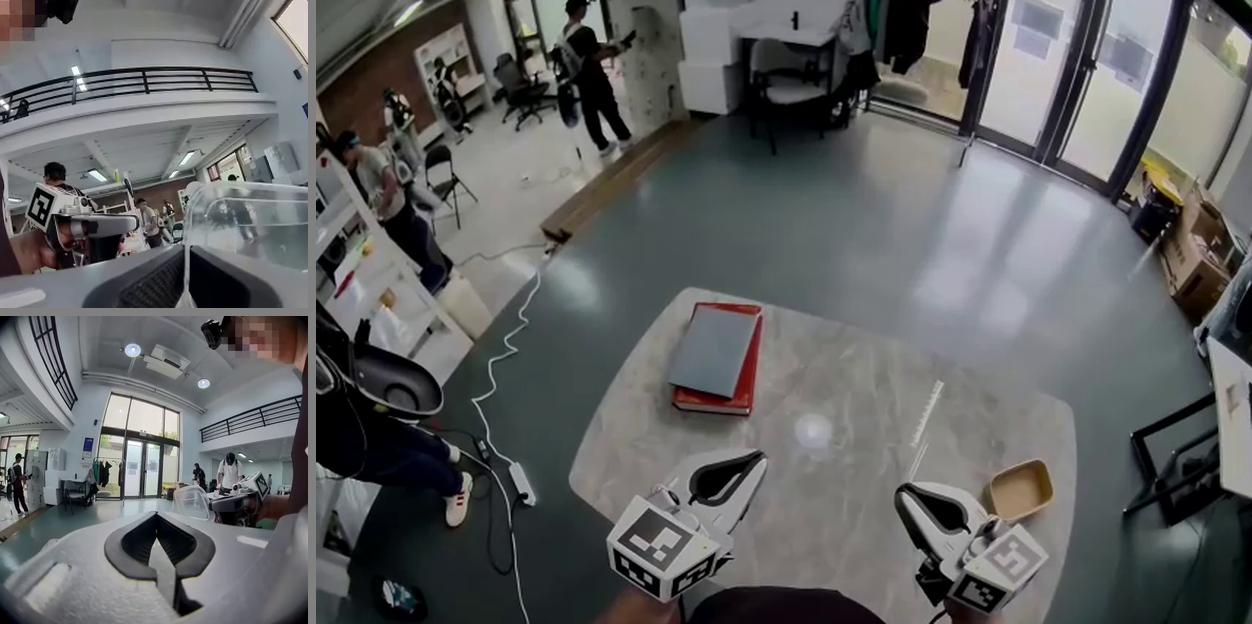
**Question:** what is distance of point (183, 120) to the camera
Report lengths in cm.
**Answer:** 260 centimeters

**Question:** Depth to point (291, 168), please. Report lengths in cm.
**Answer:** 236 centimeters

**Question:** I'd like the distance from the camera to point (99, 156). Report lengths in cm.
**Answer:** 354 centimeters

